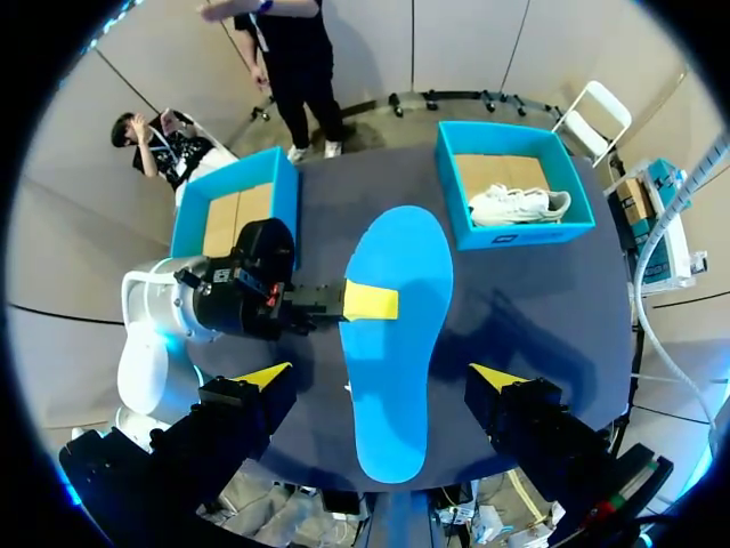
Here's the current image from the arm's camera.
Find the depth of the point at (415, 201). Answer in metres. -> Approx. 0.602 metres
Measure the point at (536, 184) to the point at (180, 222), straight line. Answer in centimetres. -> Approx. 109.0 centimetres
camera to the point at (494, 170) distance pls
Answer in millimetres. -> Approx. 597 millimetres
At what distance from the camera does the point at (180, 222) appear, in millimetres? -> Approx. 521 millimetres
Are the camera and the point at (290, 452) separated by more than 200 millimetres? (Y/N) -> Y
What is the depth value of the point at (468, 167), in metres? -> Approx. 0.601 metres
